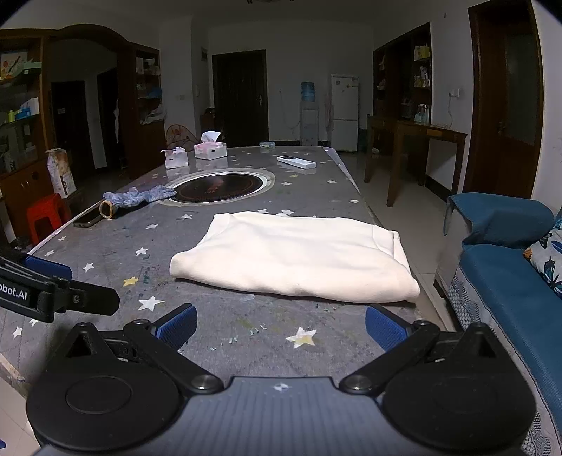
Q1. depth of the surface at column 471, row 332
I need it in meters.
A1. Approximately 0.069 m.

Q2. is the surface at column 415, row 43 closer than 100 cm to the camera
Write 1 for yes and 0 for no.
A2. 0

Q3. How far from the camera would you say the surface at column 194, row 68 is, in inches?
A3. Approximately 140.0 in.

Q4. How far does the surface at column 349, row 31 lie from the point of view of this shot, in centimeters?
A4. Approximately 361.8 cm.

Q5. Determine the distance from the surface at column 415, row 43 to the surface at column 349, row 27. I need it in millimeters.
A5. Approximately 1986 mm.

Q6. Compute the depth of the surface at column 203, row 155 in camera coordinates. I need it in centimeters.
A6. Approximately 94.0 cm.

